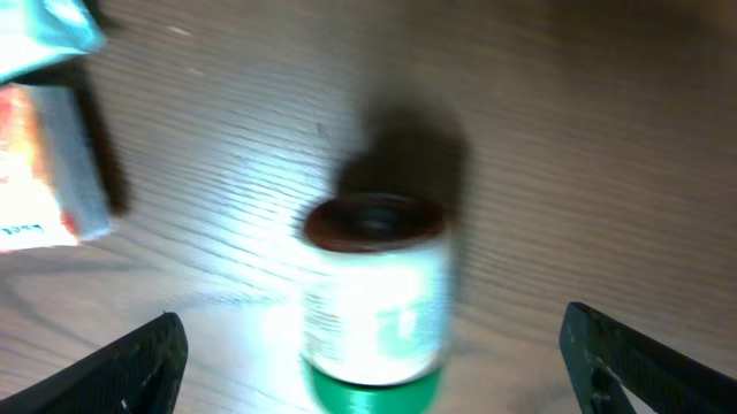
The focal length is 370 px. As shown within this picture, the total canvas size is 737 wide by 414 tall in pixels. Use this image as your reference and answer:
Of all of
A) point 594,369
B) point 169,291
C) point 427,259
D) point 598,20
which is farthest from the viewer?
point 169,291

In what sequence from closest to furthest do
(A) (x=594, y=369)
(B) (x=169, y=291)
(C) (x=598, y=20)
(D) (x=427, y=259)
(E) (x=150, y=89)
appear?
(A) (x=594, y=369) → (D) (x=427, y=259) → (C) (x=598, y=20) → (E) (x=150, y=89) → (B) (x=169, y=291)

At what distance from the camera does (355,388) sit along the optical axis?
0.138 metres

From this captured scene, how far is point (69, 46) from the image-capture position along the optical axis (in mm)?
156

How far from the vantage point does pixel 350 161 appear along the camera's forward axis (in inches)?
7.23

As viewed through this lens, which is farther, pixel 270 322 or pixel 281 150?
pixel 270 322

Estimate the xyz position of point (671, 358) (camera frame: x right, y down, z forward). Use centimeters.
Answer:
(5.5, 2.7, 6.6)

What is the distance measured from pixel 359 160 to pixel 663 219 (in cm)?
15.3

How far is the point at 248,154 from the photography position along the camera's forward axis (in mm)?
186

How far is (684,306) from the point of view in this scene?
197mm

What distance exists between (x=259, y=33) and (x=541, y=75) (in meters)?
0.128

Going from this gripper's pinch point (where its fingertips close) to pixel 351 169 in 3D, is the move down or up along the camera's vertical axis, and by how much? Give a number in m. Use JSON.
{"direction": "up", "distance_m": 0.053}

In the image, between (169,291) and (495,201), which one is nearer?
(495,201)

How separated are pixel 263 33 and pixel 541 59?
12.4 centimetres

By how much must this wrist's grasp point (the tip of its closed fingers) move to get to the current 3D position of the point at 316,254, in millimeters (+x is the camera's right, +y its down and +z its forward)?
(-17, -17, 40)

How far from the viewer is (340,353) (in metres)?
0.137

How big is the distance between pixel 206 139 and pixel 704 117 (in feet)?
0.760

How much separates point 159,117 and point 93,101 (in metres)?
0.033

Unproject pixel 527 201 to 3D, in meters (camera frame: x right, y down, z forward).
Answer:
(0.081, -0.002, 0.184)

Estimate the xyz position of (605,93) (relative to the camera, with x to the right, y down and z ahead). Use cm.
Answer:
(10.8, -5.0, 16.6)

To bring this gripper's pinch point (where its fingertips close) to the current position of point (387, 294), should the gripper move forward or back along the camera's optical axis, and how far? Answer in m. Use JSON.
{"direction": "forward", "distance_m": 0.035}

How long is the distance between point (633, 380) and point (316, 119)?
0.151 m

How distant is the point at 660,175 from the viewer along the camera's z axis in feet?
0.577

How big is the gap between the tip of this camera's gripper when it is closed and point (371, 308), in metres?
0.036

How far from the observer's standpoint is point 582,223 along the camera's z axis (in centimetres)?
18.6

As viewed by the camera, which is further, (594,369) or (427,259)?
(427,259)

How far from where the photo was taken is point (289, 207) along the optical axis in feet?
0.634
